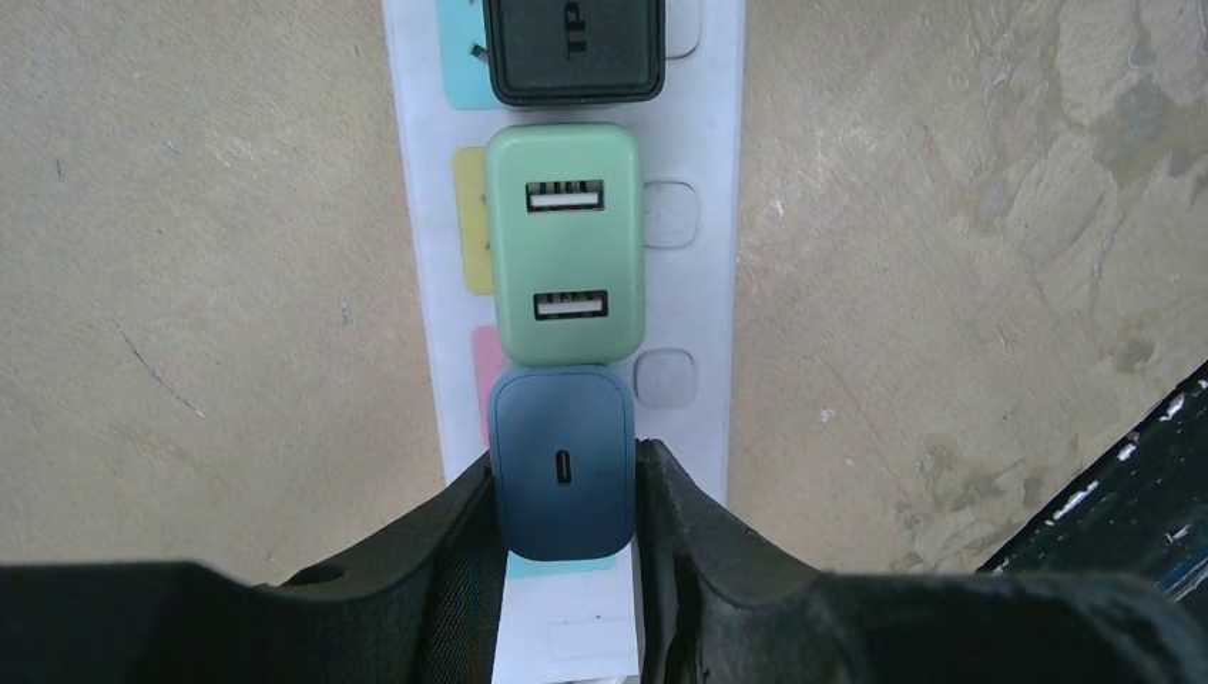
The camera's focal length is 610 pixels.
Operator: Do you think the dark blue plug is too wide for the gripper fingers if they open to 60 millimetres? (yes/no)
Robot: No.
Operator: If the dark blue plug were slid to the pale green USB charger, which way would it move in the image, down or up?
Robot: Up.
